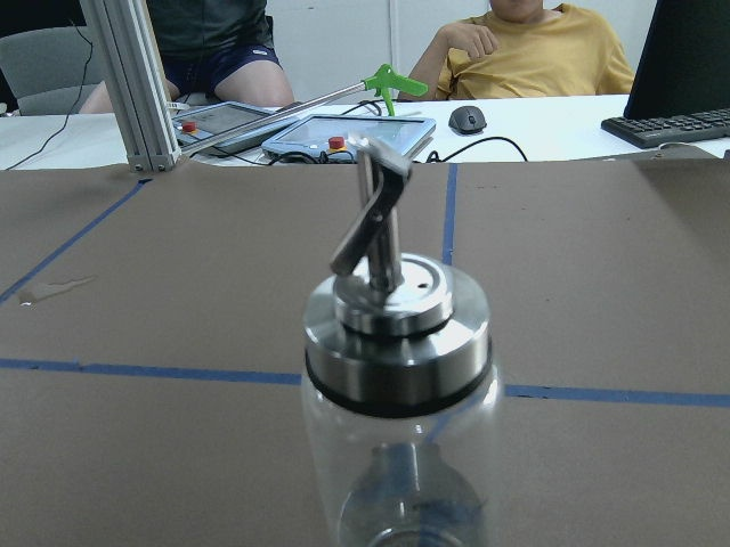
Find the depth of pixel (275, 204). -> 61.1cm
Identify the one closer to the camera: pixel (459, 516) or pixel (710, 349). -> pixel (459, 516)
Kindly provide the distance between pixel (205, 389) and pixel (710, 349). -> 34.4cm
